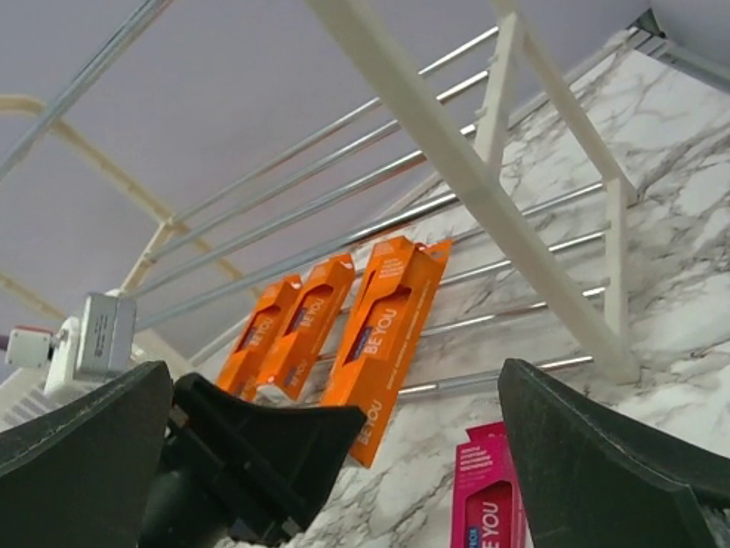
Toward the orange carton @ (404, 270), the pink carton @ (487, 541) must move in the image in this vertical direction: up.
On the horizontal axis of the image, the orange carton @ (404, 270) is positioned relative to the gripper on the right.
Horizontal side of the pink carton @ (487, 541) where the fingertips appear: left
